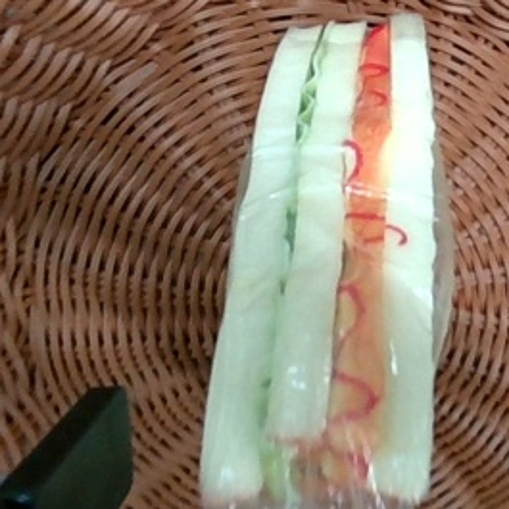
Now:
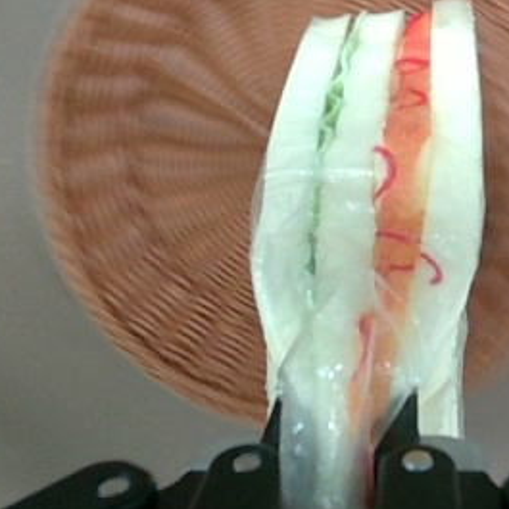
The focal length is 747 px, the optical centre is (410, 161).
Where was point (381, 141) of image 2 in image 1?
moved
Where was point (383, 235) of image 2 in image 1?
moved
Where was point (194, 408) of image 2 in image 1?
out of view
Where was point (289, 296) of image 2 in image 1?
moved
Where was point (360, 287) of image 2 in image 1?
moved
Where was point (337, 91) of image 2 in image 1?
moved
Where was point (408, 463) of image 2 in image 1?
on the gripper
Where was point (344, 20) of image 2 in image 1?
moved
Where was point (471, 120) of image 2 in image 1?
moved
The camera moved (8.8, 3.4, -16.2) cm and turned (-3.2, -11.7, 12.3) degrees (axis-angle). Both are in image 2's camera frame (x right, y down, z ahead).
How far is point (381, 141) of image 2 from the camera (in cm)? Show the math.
Match in image 1: it moved, so can't triangulate
Estimated depth: about 17.0 cm
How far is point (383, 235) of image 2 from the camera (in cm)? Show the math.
Match in image 1: it moved, so can't triangulate
Estimated depth: about 15.4 cm
